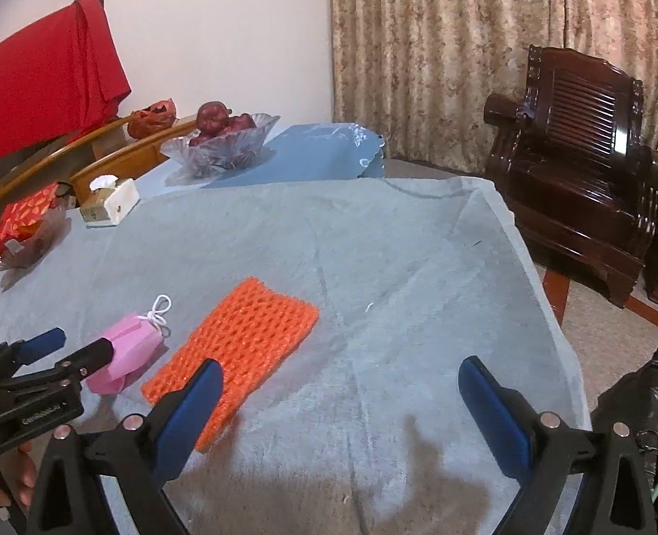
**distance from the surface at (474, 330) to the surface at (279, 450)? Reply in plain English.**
Just about 150 millimetres.

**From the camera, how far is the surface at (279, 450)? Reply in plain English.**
Somewhere near 138 millimetres.

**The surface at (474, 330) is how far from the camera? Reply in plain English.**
Close to 186 millimetres.

